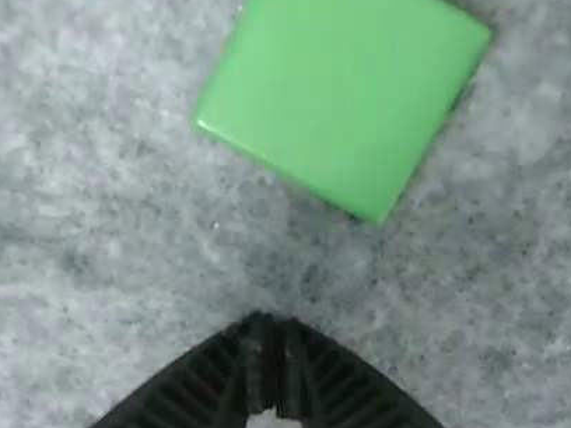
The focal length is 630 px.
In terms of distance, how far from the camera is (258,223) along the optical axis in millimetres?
111

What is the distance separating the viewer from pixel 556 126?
0.352 ft

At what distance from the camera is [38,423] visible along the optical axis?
0.396ft

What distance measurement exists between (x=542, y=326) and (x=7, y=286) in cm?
9.7

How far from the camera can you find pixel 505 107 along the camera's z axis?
10.6 cm

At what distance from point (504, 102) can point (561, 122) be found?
11 millimetres

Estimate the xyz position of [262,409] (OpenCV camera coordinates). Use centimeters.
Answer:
(-0.4, 3.2, 10.4)

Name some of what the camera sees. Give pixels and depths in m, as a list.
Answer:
- green square [344, 65]: 0.096 m

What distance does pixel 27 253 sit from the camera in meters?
0.112

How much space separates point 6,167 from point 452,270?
79mm

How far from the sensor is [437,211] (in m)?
0.111

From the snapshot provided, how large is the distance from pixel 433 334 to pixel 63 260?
2.67 inches

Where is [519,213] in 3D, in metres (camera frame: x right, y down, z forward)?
(0.041, 0.000, 0.111)

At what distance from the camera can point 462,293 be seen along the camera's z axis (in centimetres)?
11.4

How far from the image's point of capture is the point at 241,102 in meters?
0.097
